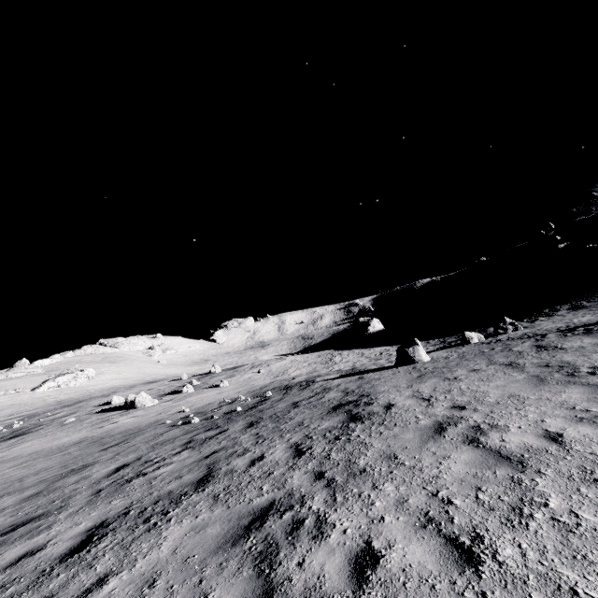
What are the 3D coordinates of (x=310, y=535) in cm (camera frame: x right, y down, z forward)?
(16, 315, 397)

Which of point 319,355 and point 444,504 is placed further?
point 319,355

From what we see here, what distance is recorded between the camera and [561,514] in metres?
3.42

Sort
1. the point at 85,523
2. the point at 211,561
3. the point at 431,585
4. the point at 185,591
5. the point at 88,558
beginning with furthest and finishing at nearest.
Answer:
1. the point at 85,523
2. the point at 88,558
3. the point at 211,561
4. the point at 185,591
5. the point at 431,585

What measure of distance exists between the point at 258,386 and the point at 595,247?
122 ft

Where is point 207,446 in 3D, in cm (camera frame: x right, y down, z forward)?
(-279, 451, 916)

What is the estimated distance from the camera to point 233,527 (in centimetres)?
455

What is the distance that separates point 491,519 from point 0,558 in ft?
25.9

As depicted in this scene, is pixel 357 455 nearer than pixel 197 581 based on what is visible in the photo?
No

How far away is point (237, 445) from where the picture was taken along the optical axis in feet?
27.9

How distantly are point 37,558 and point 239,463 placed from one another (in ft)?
11.8

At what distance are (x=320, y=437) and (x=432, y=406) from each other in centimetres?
310

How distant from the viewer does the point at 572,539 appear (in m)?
3.06

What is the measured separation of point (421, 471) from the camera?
16.1 feet

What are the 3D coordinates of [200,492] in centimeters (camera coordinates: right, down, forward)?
(-196, 386, 596)

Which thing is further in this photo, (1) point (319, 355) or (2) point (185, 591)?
(1) point (319, 355)

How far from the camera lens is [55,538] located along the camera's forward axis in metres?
5.45

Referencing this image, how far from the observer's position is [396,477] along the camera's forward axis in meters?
4.89

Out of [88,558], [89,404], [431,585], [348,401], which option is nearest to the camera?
[431,585]

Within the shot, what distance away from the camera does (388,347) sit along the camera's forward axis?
35.3 meters

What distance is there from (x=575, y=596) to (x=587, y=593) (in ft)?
0.35

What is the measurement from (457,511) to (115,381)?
69.1m

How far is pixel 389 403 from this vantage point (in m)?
9.12
